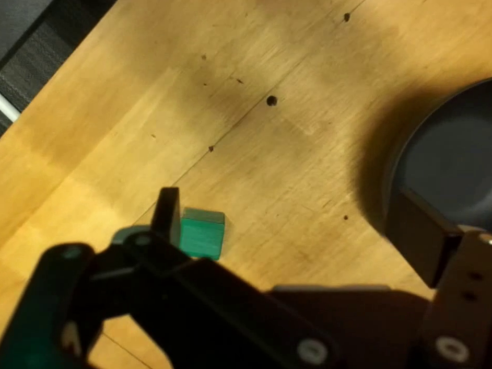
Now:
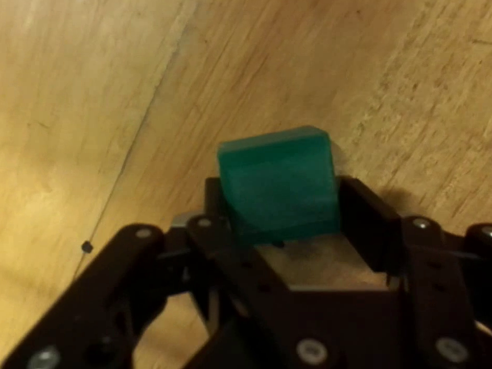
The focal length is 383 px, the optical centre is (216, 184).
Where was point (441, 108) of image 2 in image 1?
[284, 226]
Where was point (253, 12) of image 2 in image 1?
[221, 166]
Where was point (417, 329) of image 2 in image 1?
on the gripper
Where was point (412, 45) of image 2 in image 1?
[280, 199]
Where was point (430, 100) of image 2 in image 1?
[281, 222]
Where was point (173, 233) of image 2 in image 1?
on the gripper
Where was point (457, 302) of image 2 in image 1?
on the gripper
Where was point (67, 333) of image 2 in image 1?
on the gripper
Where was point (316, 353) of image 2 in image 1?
on the gripper
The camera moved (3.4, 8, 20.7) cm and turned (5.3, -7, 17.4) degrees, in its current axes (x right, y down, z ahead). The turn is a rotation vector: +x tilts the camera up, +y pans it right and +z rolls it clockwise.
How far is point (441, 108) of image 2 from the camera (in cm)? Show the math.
In image 1: (284, 226)
Lens distortion: small
Corrected for the turn = (284, 226) rotated by (-5.3, 7, -17.4) degrees = (350, 233)
Parallax in y = 233 - 108 = 125 px
Pixels from centre = 233 - 184 = 49 px
Depth = (focal length × move down - pixels from centre × move ahead) / parallax = (383 × 8 - 49 × 20.7) / 125 = (3064 - 1014.3) / 125 = 2049.7 / 125 = 16.4 cm
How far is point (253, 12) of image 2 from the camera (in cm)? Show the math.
In image 1: (221, 166)
Lens distortion: small
Corrected for the turn = (221, 166) rotated by (-5.3, 7, -17.4) degrees = (267, 193)
Parallax in y = 193 - 12 = 181 px
Pixels from centre = 193 - 184 = 9 px
Depth = (focal length × move down - pixels from centre × move ahead) / parallax = (383 × 8 - 9 × 20.7) / 181 = (3064 - 186.3) / 181 = 2877.7 / 181 = 15.9 cm
